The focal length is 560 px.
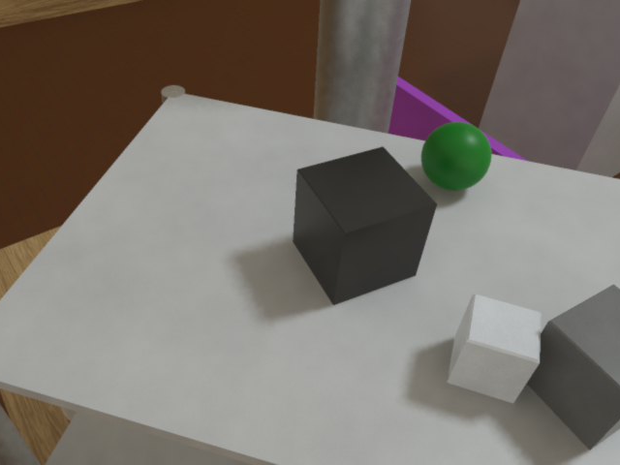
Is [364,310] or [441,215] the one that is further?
[441,215]

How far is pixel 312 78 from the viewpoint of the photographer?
272.8 centimetres

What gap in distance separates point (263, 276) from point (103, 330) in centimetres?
8.0

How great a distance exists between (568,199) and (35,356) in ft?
0.990

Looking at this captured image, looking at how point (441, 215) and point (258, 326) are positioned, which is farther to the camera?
point (441, 215)

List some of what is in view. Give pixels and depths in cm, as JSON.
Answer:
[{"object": "block", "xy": [606, 364], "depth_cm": 21.3}, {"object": "ball", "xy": [456, 156], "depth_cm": 31.3}]

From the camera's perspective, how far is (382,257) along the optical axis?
265 millimetres

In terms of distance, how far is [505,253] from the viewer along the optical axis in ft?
1.008

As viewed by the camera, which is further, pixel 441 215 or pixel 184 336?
pixel 441 215

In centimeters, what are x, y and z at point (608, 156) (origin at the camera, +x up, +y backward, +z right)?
(28.3, -212.8, 111.2)

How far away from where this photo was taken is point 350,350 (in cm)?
25.8

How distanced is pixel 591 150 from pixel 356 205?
6.522 feet

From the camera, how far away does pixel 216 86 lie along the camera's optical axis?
2.628m

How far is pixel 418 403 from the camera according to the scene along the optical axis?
24.1 cm

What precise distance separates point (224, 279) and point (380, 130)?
244 millimetres

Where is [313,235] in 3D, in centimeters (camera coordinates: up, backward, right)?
(-0.2, -27.2, 0.2)

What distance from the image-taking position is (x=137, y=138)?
359 mm

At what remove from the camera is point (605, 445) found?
0.234 meters
